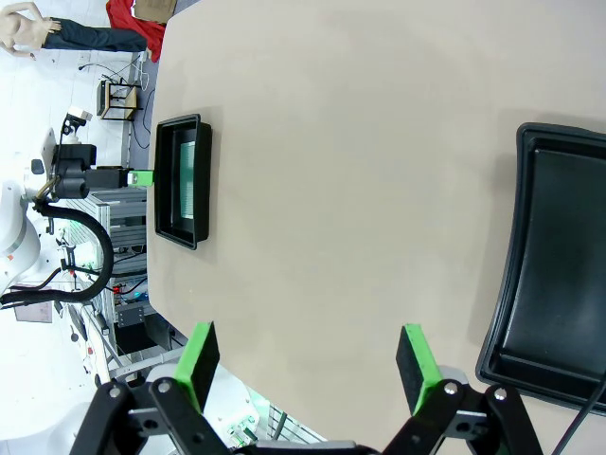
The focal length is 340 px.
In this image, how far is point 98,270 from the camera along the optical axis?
1.381m

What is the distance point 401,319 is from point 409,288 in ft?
0.103

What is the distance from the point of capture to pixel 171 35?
0.523 metres

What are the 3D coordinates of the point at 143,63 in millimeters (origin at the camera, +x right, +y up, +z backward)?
(-1458, 1581, -2564)

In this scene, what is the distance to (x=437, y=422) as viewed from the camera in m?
0.075

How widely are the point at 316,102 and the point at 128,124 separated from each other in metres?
3.083

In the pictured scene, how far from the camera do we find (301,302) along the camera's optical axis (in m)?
0.375

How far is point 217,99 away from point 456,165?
0.339 metres

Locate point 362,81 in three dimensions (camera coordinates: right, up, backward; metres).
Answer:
(0.056, 0.146, -0.295)

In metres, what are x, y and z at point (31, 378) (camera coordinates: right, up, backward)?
(-2.641, -1.378, -2.308)

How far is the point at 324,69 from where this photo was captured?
321 mm

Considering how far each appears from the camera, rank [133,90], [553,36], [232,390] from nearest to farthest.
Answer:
1. [553,36]
2. [232,390]
3. [133,90]

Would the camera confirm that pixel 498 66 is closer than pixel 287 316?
Yes

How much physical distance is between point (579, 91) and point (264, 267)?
374 mm

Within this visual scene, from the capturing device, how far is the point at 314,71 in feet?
1.080

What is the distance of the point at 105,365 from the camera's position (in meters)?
1.466

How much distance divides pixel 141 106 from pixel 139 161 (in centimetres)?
49.1

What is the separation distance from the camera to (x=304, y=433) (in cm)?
59.5

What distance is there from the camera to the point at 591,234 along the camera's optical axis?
181 mm

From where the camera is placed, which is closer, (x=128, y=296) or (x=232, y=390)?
(x=232, y=390)

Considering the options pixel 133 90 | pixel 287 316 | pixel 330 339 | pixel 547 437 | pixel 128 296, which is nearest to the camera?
pixel 547 437

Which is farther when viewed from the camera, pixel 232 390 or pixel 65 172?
pixel 232 390

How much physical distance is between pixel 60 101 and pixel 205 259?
9.448 feet
